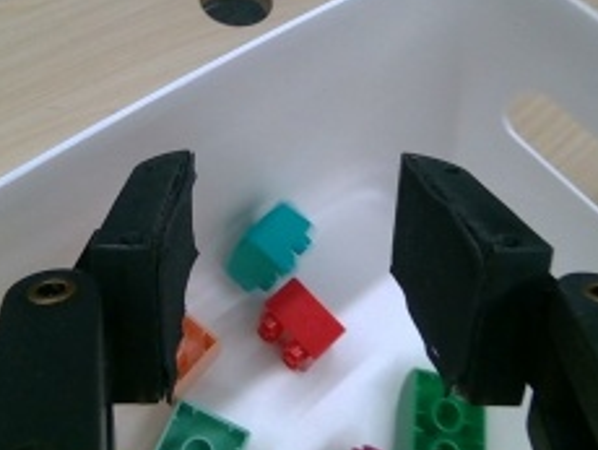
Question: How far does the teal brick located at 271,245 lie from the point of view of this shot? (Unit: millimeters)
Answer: It's roughly 247 mm from the lens.

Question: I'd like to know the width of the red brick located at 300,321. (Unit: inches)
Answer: About 1.3 in across.

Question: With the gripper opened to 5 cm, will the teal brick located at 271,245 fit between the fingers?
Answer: yes

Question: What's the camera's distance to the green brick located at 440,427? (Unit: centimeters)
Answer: Roughly 22.7 cm from the viewpoint.

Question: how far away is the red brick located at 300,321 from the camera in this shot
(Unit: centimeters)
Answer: Close to 23.8 cm.

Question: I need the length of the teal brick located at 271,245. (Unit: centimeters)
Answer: Around 4.3 cm, longest side.

